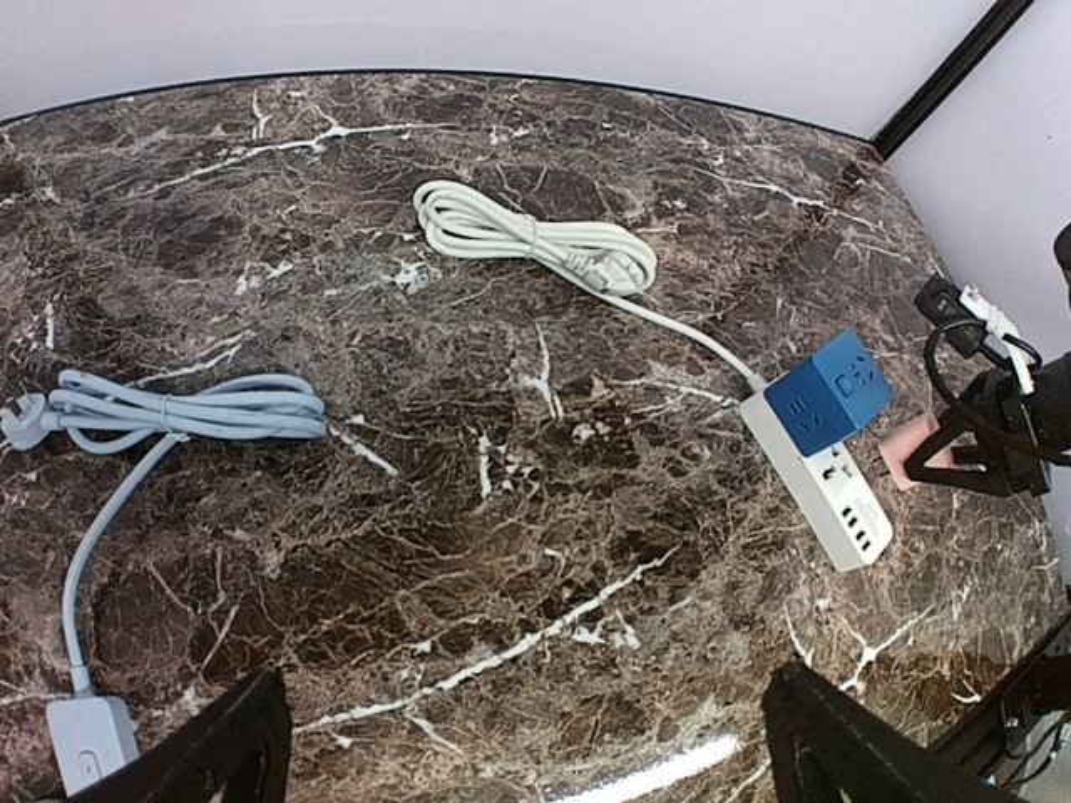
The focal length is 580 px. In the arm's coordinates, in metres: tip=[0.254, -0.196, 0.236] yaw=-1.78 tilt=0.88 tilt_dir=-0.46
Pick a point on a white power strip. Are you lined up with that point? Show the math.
White power strip: pixel (839, 502)
Spot straight below the gripper: (415, 667)
Error right in the picture ≈ 0.293 m
Error up in the picture ≈ 0.098 m
Picture right, in the arm's axes = (cos(yaw), sin(yaw)) = (cos(-1.78), sin(-1.78)) = (-0.208, -0.978)
Picture up, in the arm's axes = (-sin(yaw), cos(yaw)) = (0.978, -0.208)
Move = error right * picture right + error up * picture up = 0.293 * (-0.208, -0.978) + 0.098 * (0.978, -0.208) = (0.035, -0.307) m
Target = tip + move = (0.254, -0.196) + (0.035, -0.307) = (0.289, -0.503) m
Distance to move = sqrt(0.035^2 + (-0.307)^2) = 0.309 m
Lined up (within 0.02 m)? 0.309 >= 0.02, so no
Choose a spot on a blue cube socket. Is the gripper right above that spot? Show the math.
Blue cube socket: pixel (834, 392)
Spot straight below the gripper: (415, 667)
Error right in the picture ≈ 0.243 m
Error up in the picture ≈ 0.153 m
Picture right, in the arm's axes = (cos(yaw), sin(yaw)) = (cos(-1.78), sin(-1.78)) = (-0.208, -0.978)
Picture up, in the arm's axes = (-sin(yaw), cos(yaw)) = (0.978, -0.208)
Move = error right * picture right + error up * picture up = 0.243 * (-0.208, -0.978) + 0.153 * (0.978, -0.208) = (0.099, -0.269) m
Target = tip + move = (0.254, -0.196) + (0.099, -0.269) = (0.353, -0.465) m
Distance to move = sqrt(0.099^2 + (-0.269)^2) = 0.287 m
Lined up (within 0.02 m)? 0.287 >= 0.02, so no
